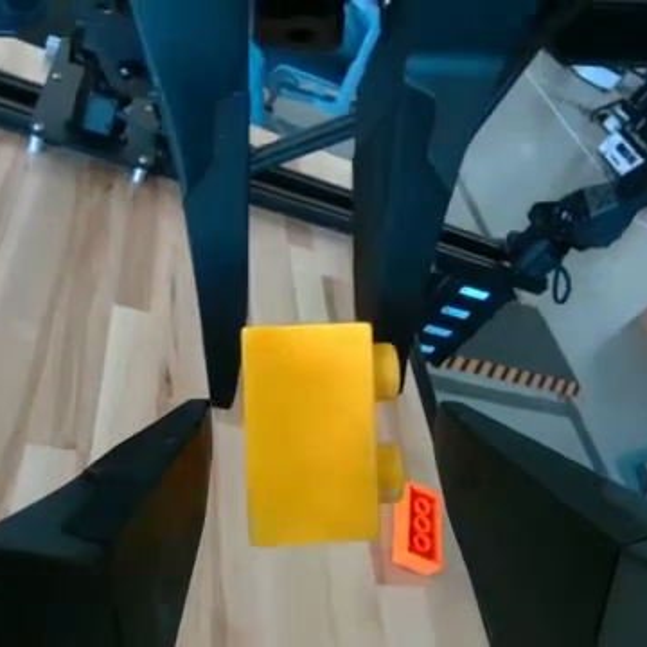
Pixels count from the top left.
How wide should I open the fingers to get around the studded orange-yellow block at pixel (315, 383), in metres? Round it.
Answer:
Close to 0.02 metres.
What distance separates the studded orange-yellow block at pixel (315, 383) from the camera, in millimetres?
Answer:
Around 94 millimetres.
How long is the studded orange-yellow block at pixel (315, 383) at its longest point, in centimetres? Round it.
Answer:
Around 4 centimetres, longest side.
